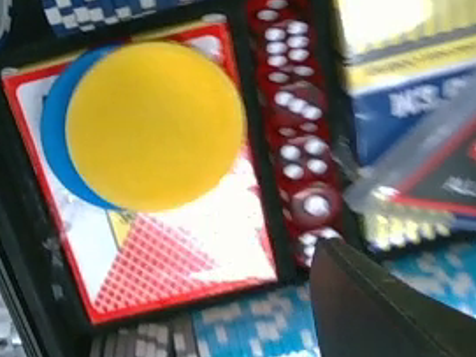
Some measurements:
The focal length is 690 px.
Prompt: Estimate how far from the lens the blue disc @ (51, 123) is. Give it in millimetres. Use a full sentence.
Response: The distance from the camera to the blue disc @ (51, 123) is 196 mm.

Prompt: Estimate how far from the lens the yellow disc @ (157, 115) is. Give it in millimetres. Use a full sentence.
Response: The distance from the camera to the yellow disc @ (157, 115) is 189 mm.

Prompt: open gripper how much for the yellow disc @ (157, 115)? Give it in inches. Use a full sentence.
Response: The breadth of the yellow disc @ (157, 115) is about 1.9 in.

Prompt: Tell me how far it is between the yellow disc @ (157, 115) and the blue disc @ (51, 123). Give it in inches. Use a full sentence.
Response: The yellow disc @ (157, 115) and the blue disc @ (51, 123) are 1.2 in apart.

